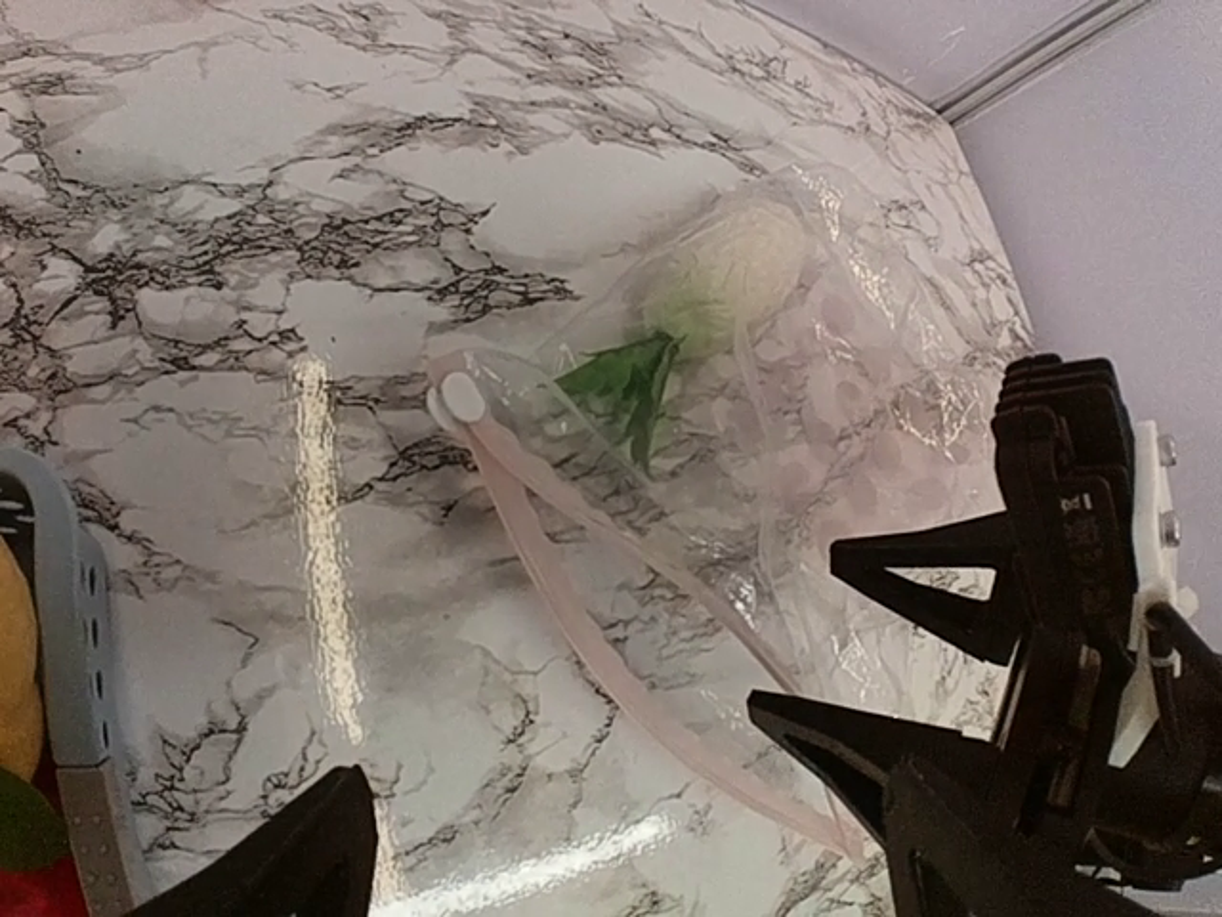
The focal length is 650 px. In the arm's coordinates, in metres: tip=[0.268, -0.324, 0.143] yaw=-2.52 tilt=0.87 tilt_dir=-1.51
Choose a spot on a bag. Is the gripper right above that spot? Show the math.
Bag: pixel (839, 383)
Spot straight below the gripper: (420, 724)
Error right in the picture ≈ 0.231 m
Error up in the picture ≈ 0.177 m
Picture right, in the arm's axes = (cos(yaw), sin(yaw)) = (cos(-2.52), sin(-2.52)) = (-0.813, -0.582)
Picture up, in the arm's axes = (-sin(yaw), cos(yaw)) = (0.582, -0.813)
Move = error right × picture right + error up × picture up = 0.231 × (-0.813, -0.582) + 0.177 × (0.582, -0.813) = (-0.085, -0.278) m
New position = tip + move = (0.268, -0.324) + (-0.085, -0.278) = (0.183, -0.602) m
Distance to move = √((-0.085)² + (-0.278)²) = 0.291 m
Lined up (within 0.02 m)? 0.291 ≥ 0.02, so no
